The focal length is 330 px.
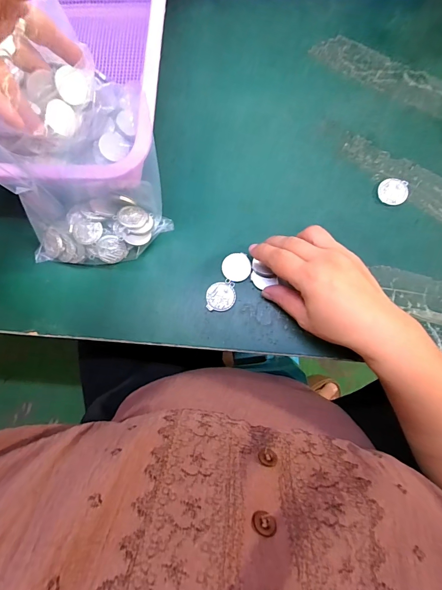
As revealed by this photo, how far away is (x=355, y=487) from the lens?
20.2cm

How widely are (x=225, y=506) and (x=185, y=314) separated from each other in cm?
18.5

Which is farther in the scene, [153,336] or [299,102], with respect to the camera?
[299,102]

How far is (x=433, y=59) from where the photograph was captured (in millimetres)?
372

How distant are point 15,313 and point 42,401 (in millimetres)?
858

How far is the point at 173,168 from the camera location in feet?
1.185

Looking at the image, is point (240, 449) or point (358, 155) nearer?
point (240, 449)

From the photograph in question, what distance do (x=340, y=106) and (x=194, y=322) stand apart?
28.9cm

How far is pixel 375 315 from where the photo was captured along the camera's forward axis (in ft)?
0.841

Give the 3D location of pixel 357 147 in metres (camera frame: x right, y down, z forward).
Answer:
(0.148, -0.160, 0.357)

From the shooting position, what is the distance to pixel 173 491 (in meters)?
0.181

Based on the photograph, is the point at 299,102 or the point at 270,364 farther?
the point at 270,364

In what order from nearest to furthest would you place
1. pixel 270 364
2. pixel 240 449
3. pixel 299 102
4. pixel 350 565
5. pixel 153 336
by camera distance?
pixel 350 565 < pixel 240 449 < pixel 153 336 < pixel 299 102 < pixel 270 364

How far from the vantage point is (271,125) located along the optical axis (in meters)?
0.369

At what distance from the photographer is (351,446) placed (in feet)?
0.834

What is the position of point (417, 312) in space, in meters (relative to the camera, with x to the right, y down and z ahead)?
(0.191, 0.017, 0.319)

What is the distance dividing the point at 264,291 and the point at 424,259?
0.543 ft

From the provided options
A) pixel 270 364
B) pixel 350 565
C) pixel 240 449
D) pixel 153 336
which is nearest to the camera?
pixel 350 565

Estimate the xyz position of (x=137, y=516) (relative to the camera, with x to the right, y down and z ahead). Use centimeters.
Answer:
(-4.2, 11.1, 16.5)

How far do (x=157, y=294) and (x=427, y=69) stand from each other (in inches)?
15.41

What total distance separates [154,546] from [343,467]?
134mm

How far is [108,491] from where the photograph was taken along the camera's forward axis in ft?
0.533

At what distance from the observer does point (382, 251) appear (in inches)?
13.14
